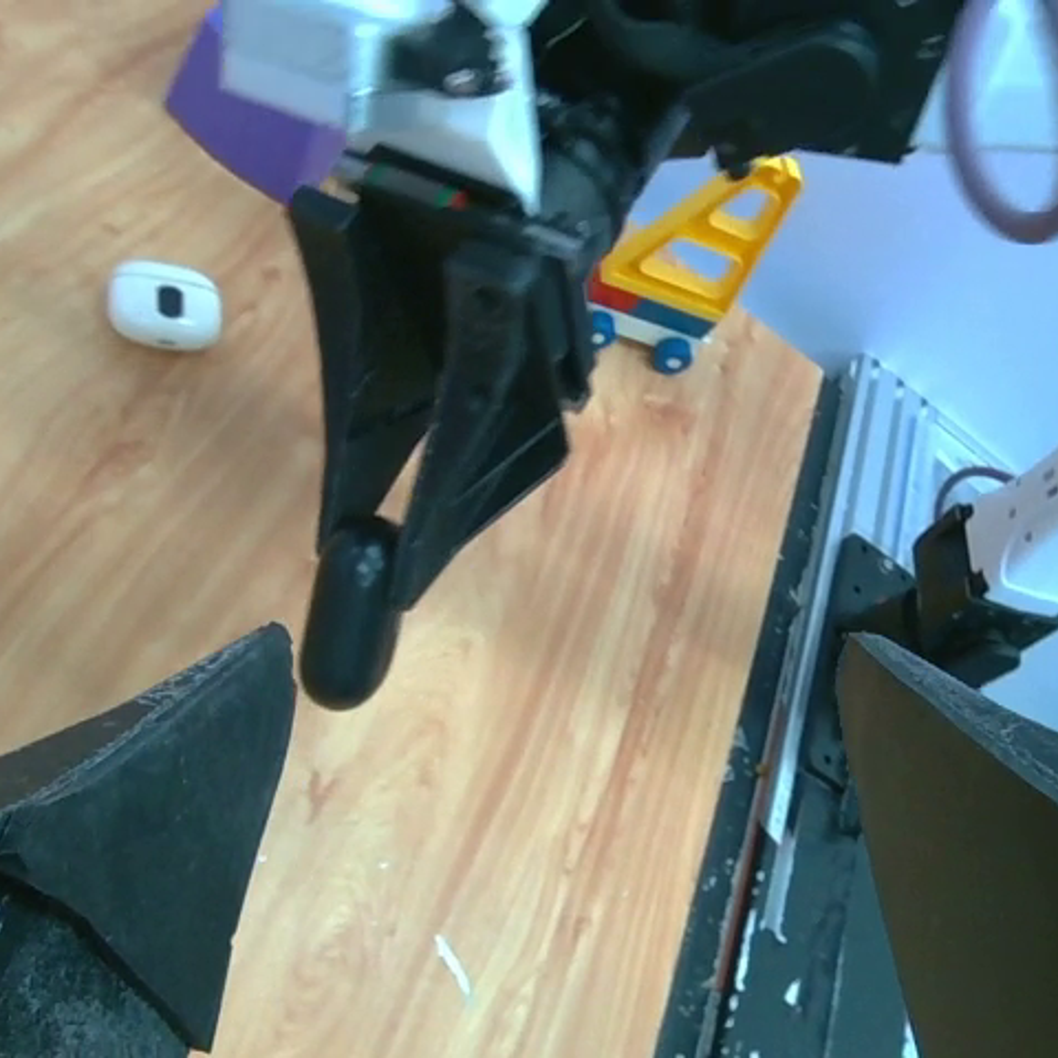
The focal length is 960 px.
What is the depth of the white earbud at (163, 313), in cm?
49.1
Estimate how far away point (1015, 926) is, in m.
0.091
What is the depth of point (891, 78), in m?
0.276
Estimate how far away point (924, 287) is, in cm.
77.7
